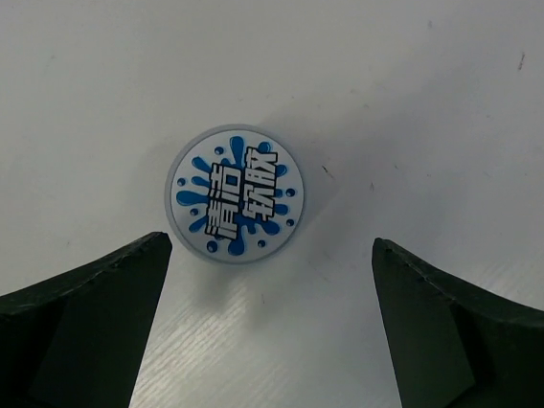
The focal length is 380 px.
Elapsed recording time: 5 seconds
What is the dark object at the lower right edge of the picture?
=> A gripper finger
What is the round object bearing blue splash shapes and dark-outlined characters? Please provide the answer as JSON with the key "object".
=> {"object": "round container or disc with a printed top"}
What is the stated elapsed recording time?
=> 5 seconds
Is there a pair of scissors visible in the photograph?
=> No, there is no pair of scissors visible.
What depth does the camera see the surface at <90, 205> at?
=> around 9.3 inches
